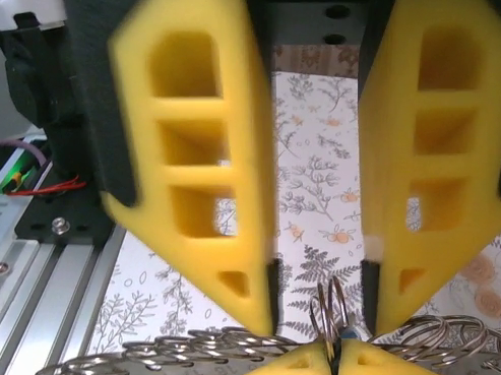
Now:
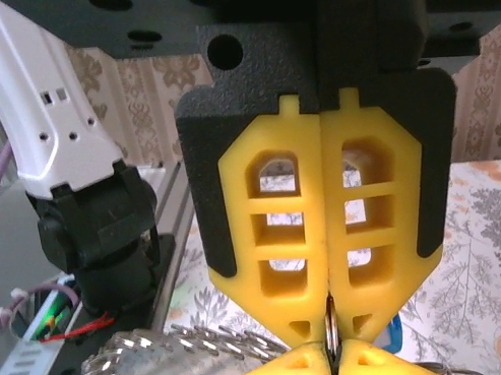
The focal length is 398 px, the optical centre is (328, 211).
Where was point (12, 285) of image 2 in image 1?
out of view
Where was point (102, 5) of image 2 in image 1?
moved
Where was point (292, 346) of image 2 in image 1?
moved
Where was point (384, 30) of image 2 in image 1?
moved
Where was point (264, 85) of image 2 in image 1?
moved
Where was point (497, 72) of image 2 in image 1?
out of view
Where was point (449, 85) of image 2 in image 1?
moved
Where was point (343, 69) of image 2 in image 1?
moved
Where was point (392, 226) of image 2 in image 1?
moved
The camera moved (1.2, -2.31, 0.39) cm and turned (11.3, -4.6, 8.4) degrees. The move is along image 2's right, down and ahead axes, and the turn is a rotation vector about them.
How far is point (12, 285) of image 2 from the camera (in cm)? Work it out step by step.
Match in image 1: out of view, so can't triangulate
Depth ≈ 42.8 cm
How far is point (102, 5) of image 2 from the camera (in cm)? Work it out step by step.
Match in image 1: it moved, so can't triangulate
Depth ≈ 6.8 cm
